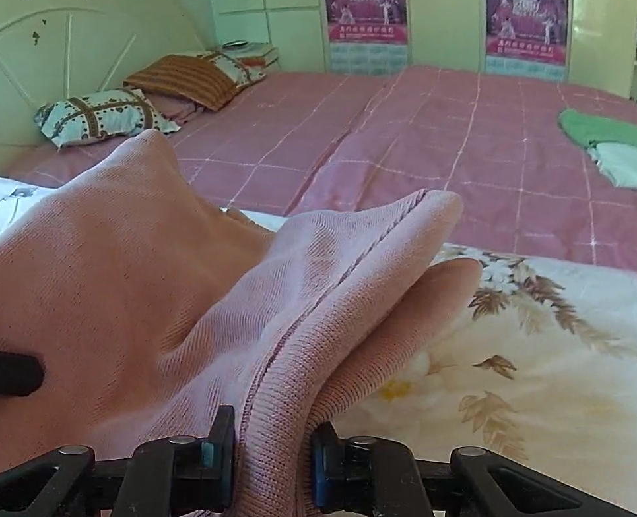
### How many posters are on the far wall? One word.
Two

### Given the round headboard at (x=8, y=55) and point (x=30, y=289), return the one closer to the camera.
Point (x=30, y=289).

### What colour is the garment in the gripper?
The garment in the gripper is pink.

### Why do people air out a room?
People air out a room to let in fresh air and clear away stale smells or moisture.

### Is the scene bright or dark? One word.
Bright

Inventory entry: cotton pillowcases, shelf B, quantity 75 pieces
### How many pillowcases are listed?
The entry lists 75 pieces.

